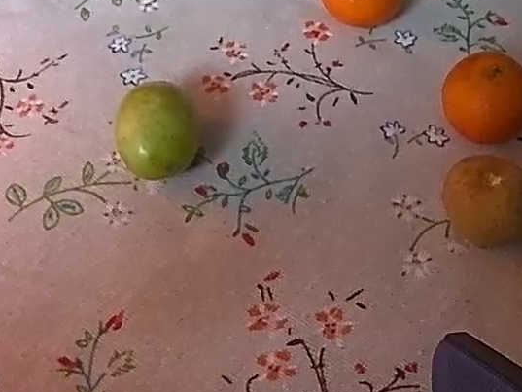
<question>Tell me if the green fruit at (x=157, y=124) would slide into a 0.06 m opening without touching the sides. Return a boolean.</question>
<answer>True</answer>
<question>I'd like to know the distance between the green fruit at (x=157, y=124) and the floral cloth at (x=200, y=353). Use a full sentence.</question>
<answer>The vector from the green fruit at (x=157, y=124) to the floral cloth at (x=200, y=353) has a length of 0.071 m.</answer>
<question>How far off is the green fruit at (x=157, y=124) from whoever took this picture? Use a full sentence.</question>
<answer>In this image, the depth of the green fruit at (x=157, y=124) is roughly 0.225 m.</answer>
